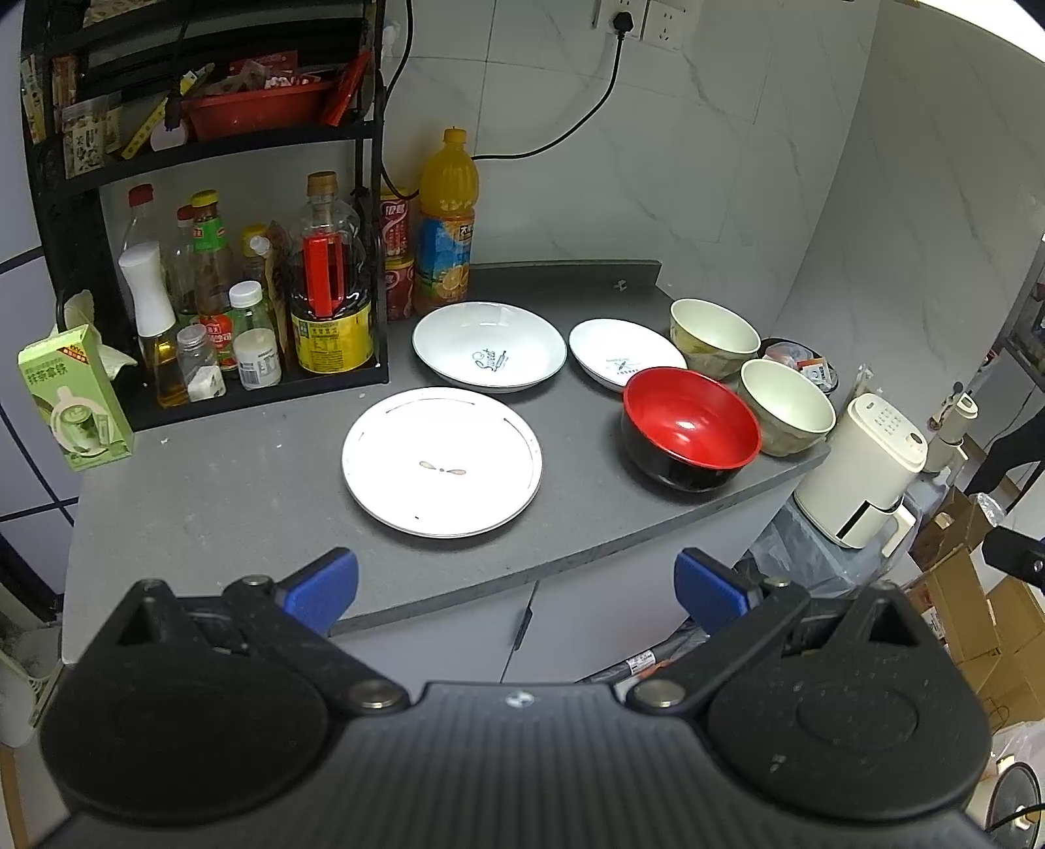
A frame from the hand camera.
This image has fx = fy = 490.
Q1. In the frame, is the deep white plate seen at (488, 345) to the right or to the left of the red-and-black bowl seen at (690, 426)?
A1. left

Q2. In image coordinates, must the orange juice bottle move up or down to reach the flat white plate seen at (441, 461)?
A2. down

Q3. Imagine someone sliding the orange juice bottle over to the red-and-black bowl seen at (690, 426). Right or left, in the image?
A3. right

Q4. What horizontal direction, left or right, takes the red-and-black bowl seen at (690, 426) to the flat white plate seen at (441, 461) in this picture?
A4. left

